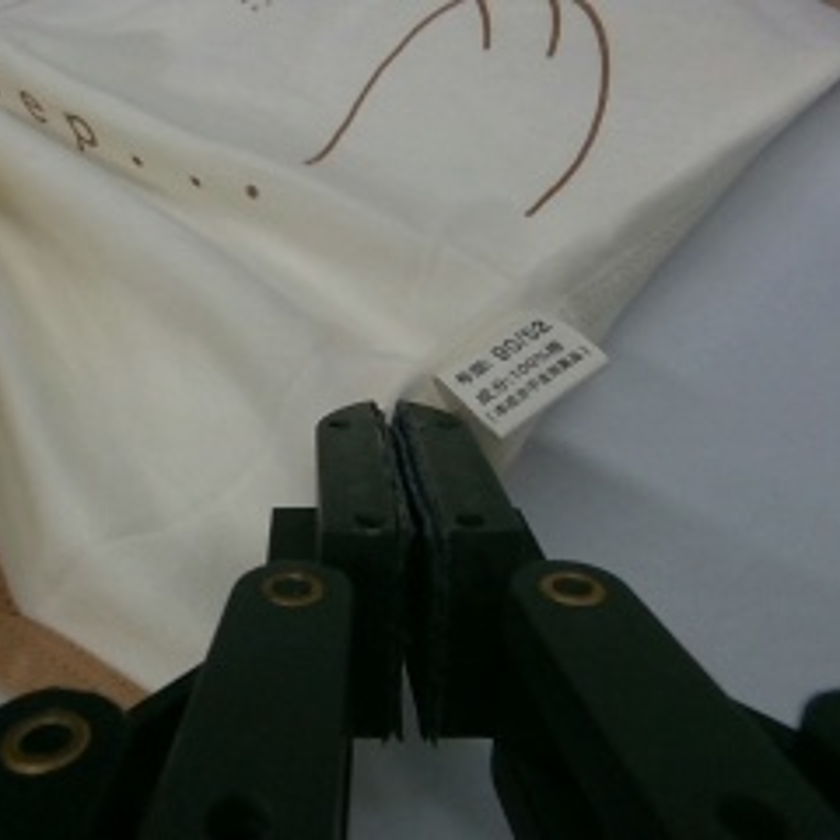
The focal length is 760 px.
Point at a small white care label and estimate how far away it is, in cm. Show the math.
Position in the image: (530, 358)
Endpoints: (490, 326), (545, 403)
Span in the image = √((545 - 490)² + (403 - 326)²) = 95 px
Actual span ≈ 1.2 cm
Distance from the camera = focal length · actual span / span in the image = 760 · 1.2 / 95 = 9.6 cm
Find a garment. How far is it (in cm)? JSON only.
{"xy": [131, 229], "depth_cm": 13.3}
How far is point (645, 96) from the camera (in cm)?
14.9
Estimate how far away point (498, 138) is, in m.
0.150
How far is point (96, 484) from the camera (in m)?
0.110
